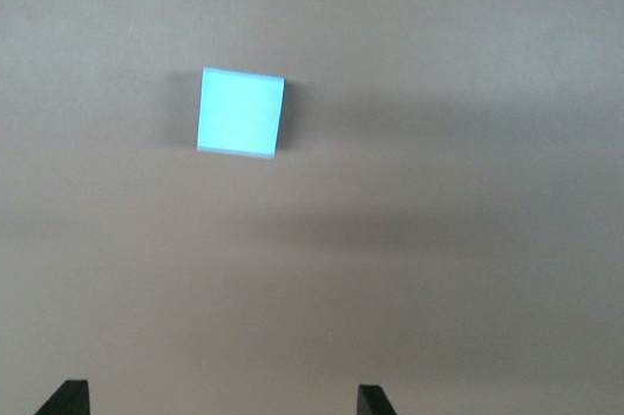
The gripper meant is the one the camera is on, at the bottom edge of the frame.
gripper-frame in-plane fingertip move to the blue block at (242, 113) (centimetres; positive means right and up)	(0.2, 14.2)
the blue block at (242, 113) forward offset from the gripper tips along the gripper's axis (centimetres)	19.7
